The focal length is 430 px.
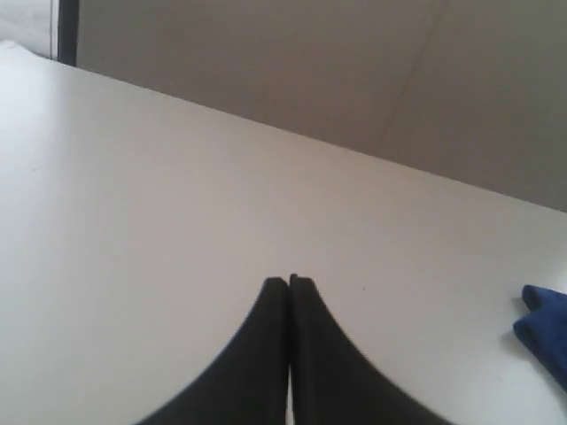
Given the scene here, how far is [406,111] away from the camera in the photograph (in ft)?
2.63

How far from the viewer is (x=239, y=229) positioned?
0.47 metres

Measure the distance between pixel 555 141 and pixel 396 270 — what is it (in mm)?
538

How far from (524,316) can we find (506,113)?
46.0 cm

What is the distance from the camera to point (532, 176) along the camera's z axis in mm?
867

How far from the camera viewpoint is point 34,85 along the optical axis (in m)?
0.63

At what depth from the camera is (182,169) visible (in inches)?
21.65

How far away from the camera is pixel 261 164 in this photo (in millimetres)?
630

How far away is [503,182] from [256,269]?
0.66 m

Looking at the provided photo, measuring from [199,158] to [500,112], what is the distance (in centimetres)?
55.8

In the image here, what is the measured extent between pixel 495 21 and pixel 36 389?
2.553 ft

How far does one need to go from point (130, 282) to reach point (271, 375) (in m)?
0.32

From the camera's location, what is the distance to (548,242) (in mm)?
688

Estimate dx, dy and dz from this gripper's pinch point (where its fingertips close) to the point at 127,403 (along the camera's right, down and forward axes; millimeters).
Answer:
(-100, 102, 160)

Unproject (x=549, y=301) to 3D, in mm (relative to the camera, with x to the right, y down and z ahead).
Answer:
(302, 122, 497)

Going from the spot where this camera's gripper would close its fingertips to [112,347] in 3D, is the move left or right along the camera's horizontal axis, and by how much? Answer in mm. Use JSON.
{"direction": "left", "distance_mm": 121}

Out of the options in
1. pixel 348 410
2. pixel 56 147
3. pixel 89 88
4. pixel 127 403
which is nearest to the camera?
pixel 348 410

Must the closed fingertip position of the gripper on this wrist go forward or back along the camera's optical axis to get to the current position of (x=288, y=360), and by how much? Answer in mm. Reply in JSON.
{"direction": "back", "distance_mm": 27}

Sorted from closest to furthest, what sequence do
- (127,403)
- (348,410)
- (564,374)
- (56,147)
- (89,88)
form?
(348,410)
(127,403)
(564,374)
(56,147)
(89,88)

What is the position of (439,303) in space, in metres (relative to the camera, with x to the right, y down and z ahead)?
(0.168, 0.118, 0.467)

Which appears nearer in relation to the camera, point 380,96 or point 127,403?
point 127,403

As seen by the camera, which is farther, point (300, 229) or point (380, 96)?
point (380, 96)

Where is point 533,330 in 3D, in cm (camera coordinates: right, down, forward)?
(25.3, 13.9, 44.3)

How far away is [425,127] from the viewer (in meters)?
0.82

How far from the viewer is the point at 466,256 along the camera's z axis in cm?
57.3

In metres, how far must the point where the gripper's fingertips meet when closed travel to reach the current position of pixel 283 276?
0.31

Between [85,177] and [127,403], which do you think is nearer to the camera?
[127,403]
